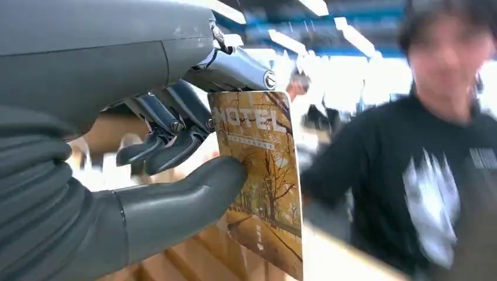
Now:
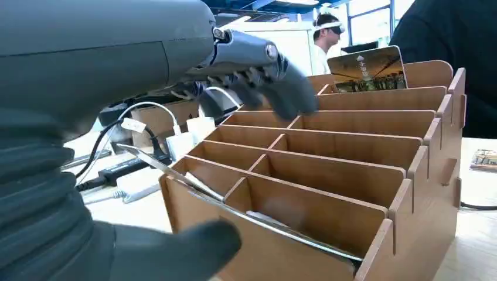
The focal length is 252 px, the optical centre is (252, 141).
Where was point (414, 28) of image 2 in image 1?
[347, 133]
